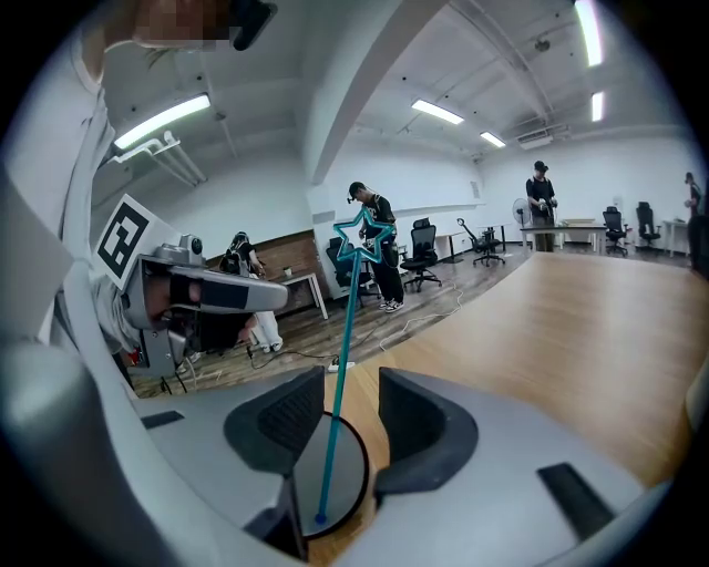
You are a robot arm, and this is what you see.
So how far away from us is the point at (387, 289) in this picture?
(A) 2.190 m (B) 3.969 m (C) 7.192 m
(A) 2.190 m
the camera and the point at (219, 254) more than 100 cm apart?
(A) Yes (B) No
(A) Yes
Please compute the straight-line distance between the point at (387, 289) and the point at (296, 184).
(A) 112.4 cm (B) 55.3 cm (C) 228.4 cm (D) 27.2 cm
(C) 228.4 cm
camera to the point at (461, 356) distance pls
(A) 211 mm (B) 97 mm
(A) 211 mm
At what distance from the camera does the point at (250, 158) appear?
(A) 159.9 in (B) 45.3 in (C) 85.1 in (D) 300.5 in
(C) 85.1 in
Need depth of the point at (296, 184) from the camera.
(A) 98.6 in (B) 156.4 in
(A) 98.6 in
